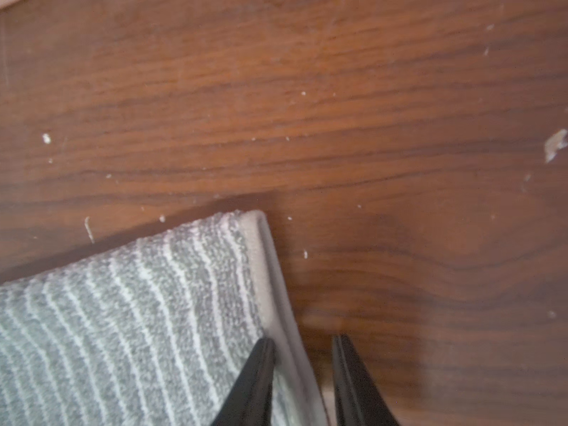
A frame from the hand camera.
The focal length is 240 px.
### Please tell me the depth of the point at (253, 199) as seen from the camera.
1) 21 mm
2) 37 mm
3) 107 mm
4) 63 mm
3

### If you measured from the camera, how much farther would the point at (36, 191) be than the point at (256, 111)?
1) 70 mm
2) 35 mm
2

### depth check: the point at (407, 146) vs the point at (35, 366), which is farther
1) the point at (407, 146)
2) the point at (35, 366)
2

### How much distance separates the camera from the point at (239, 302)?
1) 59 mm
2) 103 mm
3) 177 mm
2

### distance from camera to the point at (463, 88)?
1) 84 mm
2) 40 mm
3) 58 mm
1

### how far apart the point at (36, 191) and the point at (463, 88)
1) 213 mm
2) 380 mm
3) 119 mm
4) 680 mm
1

